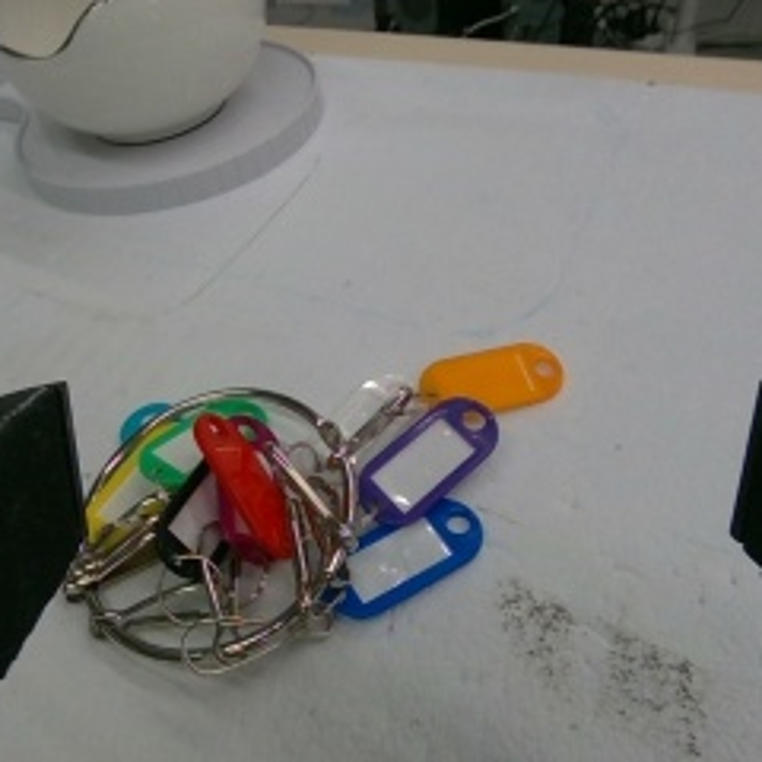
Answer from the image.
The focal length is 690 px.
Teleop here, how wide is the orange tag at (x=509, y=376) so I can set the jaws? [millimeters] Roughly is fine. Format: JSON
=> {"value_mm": 21}
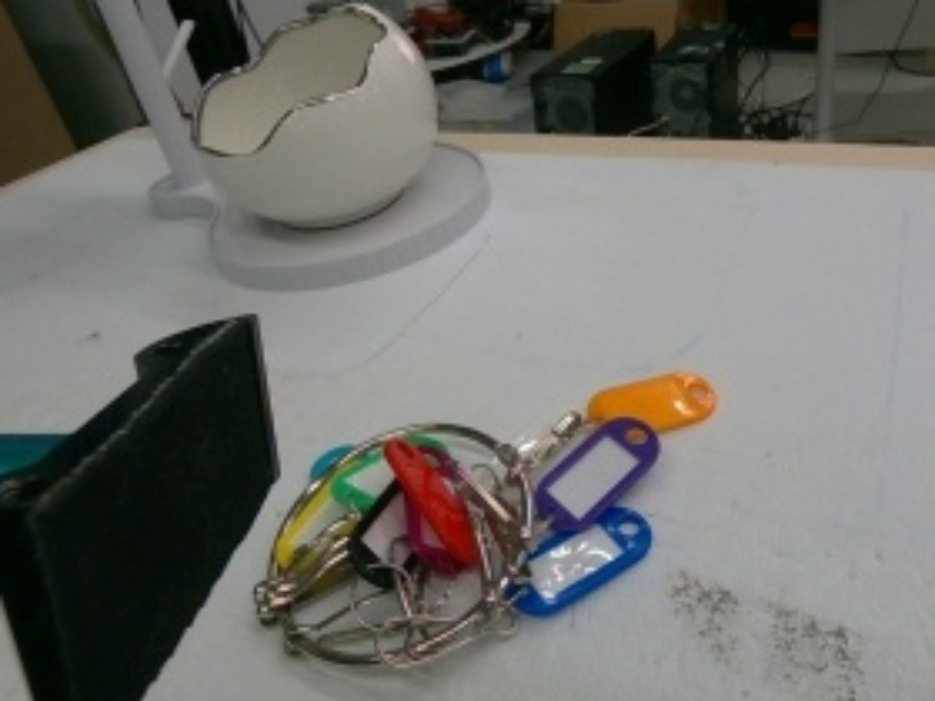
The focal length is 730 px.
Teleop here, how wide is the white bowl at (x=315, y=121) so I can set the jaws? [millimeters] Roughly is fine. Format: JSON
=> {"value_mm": 125}
